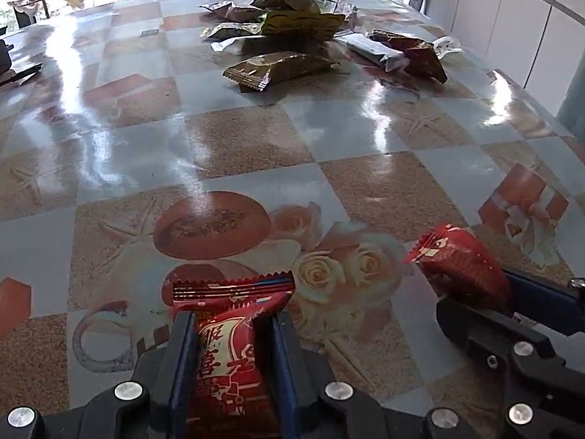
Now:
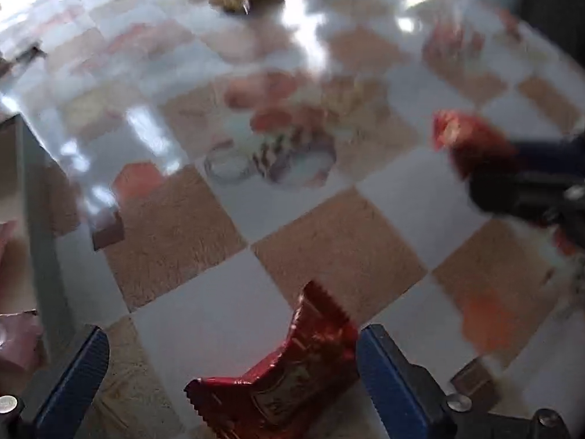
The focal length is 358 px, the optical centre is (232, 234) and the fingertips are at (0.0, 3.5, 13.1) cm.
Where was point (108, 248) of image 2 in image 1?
out of view
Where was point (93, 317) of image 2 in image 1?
out of view
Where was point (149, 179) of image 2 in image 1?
[15, 312]
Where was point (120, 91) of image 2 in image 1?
[60, 165]
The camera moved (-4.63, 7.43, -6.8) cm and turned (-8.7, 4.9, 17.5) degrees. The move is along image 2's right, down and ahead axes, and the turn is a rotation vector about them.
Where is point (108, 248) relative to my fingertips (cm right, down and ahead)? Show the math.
In image 1: out of view, so can't triangulate
Estimated depth ≈ 18.0 cm
Right of the camera ≈ -6.5 cm
Down from the camera ≈ 0.8 cm
Offset = (right, down, depth) - fingertips = (-6.5, 0.8, 18.0) - (0.0, 3.5, 13.1) = (-6.5, -2.7, 4.9) cm
Between the fingers? no
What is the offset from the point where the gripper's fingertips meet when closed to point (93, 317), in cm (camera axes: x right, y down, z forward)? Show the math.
In image 1: out of view, so can't triangulate
Estimated depth ≈ 16.2 cm
Right of the camera ≈ -6.8 cm
Down from the camera ≈ 4.0 cm
Offset = (right, down, depth) - fingertips = (-6.8, 4.0, 16.2) - (0.0, 3.5, 13.1) = (-6.8, 0.5, 3.1) cm
Between the fingers? no
